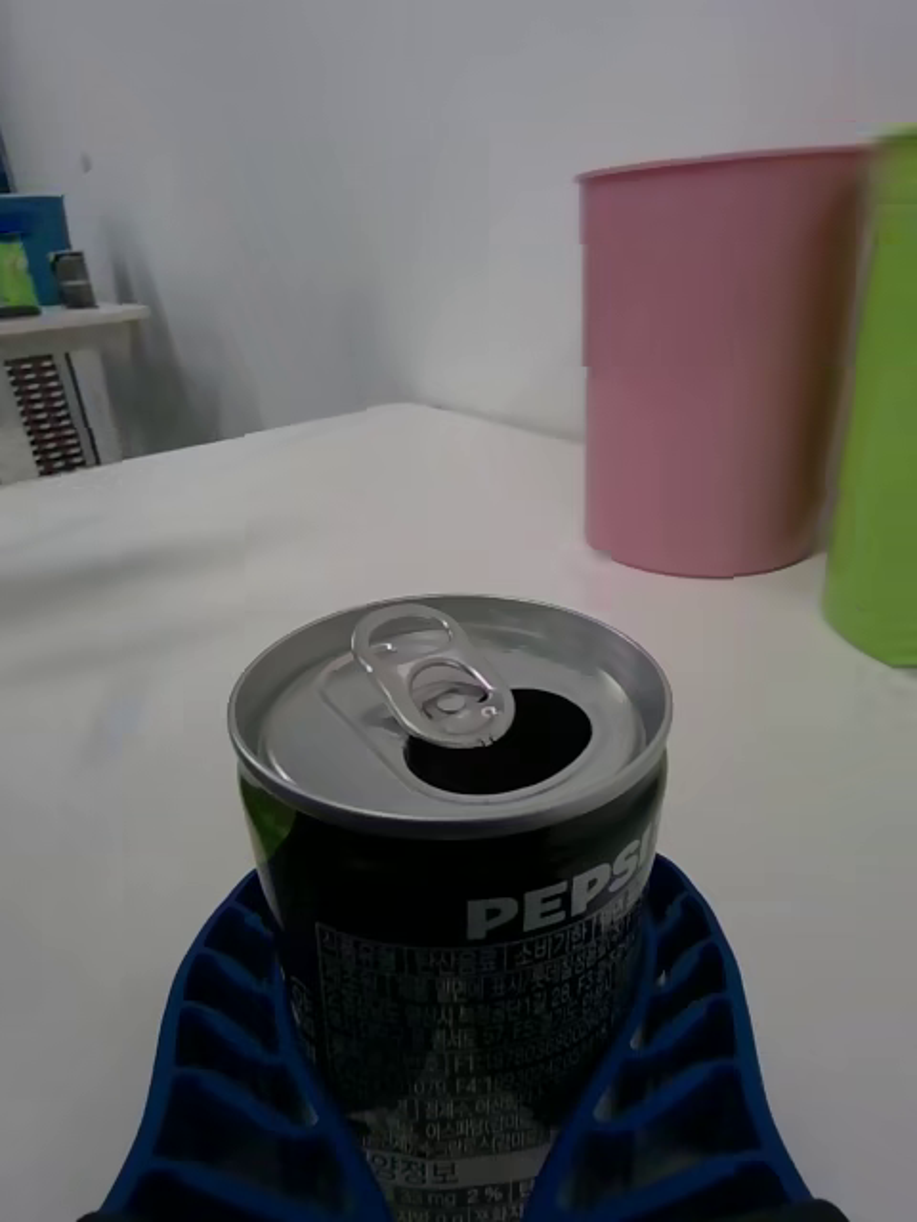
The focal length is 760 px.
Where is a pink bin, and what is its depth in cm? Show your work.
Position in the image: (717, 329)
Edges: (722, 159), (729, 575)
Size in pixels = sqrt((729 - 722)**2 + (575 - 159)**2) = 416 px
Actual size ~ 21.9 cm
Distance from the camera = focal length * actual size / size in pixels = 760 * 21.9 / 416 = 40.0 cm
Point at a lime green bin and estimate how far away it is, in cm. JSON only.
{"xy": [870, 587], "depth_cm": 35.3}
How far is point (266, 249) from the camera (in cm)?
121.2
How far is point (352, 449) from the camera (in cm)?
78.7
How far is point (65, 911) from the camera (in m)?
0.255
